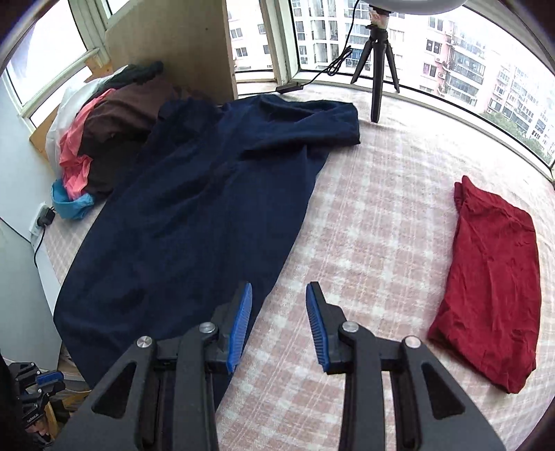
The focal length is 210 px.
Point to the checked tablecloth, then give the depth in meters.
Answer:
(375, 215), 0.229 meters

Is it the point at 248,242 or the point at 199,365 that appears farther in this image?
the point at 248,242

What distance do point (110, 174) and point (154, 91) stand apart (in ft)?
0.726

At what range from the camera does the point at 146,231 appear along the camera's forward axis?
0.860 ft

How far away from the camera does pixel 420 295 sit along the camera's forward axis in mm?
176

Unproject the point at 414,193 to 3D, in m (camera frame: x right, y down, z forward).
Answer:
(0.179, -0.052, 0.236)

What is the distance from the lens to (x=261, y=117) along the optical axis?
356 mm

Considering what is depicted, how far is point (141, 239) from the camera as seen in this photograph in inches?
10.06

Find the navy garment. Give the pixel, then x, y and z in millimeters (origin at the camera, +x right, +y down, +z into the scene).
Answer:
[208,194], at (-94, -52, 278)

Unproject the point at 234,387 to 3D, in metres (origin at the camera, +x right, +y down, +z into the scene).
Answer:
(-0.042, 0.147, 0.162)

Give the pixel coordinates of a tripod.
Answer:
[378,69]

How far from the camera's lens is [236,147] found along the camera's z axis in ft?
1.036

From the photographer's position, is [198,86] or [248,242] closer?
[248,242]

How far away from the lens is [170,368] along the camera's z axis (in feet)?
0.207

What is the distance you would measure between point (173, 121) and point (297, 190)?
0.291 metres

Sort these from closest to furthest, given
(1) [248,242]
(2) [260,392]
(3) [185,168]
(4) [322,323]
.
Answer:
(4) [322,323]
(2) [260,392]
(1) [248,242]
(3) [185,168]

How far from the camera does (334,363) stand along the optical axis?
0.210ft

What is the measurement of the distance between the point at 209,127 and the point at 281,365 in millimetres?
394

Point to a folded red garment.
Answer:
(493,278)

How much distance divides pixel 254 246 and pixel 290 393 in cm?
15.3

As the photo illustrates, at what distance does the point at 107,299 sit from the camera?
208mm
